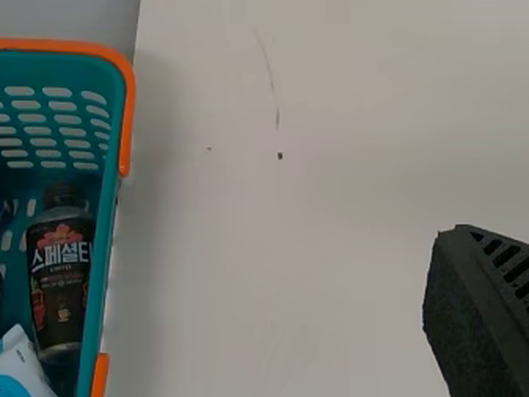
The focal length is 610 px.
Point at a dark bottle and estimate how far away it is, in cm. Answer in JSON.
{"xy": [58, 237], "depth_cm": 53.9}
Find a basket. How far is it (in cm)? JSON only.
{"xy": [41, 105], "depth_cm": 54.4}
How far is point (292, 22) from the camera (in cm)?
55.8
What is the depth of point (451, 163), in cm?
49.6
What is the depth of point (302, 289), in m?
0.449
